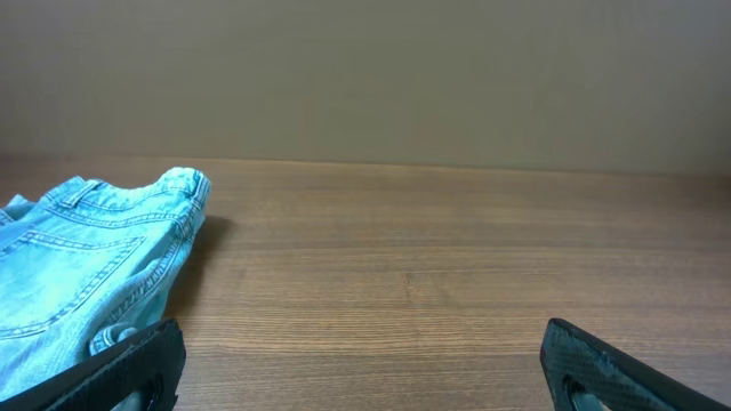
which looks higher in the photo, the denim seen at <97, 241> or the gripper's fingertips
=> The denim seen at <97, 241>.
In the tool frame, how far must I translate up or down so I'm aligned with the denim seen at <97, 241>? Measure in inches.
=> 4.7 inches down.
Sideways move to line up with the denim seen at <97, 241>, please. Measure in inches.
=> 10.5 inches left.
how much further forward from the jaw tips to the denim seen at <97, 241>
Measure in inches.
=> 9.5 inches.
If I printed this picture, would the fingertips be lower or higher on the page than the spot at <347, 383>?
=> Higher.
